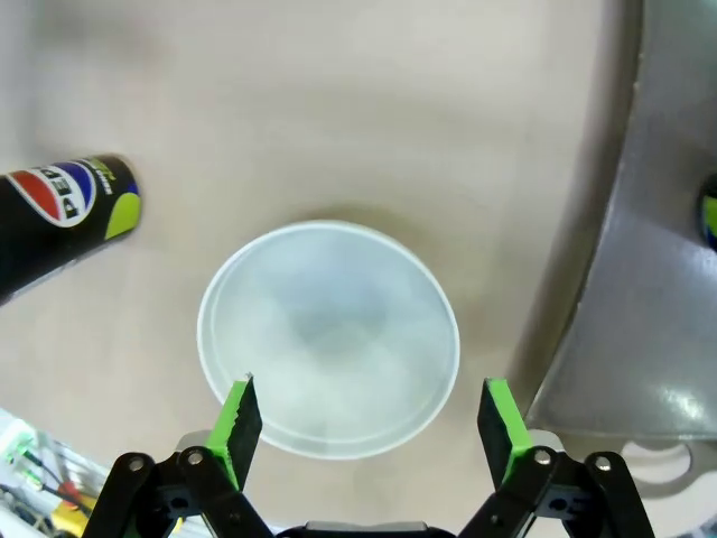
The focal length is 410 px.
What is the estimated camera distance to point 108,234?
0.173 m

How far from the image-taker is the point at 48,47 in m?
0.173

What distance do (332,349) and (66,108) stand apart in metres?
0.220

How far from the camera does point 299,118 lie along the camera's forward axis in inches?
7.24

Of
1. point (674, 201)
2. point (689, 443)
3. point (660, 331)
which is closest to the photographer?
point (674, 201)

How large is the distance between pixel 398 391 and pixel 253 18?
0.708 ft

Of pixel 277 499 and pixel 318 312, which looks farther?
pixel 277 499

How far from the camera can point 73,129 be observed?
0.190m

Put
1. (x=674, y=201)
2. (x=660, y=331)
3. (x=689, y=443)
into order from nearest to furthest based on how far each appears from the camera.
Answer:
(x=674, y=201) < (x=660, y=331) < (x=689, y=443)

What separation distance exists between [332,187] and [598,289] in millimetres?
152

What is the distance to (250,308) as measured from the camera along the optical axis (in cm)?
20.7

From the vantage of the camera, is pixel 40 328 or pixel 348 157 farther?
pixel 40 328

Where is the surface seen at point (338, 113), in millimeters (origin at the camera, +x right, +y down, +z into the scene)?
(-10, -78, 182)

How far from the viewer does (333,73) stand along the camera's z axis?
176mm

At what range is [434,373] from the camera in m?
0.177

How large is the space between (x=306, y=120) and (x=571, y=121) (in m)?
0.132

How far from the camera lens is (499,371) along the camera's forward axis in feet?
0.720

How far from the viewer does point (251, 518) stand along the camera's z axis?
0.075 meters

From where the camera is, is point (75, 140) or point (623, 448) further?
point (623, 448)

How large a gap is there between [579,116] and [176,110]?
20.7cm

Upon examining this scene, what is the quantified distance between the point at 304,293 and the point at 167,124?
0.117 meters

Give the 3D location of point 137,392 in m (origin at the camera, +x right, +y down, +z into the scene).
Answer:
(-0.155, 0.080, 0.246)

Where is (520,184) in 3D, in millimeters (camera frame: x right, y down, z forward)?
(79, -46, 186)
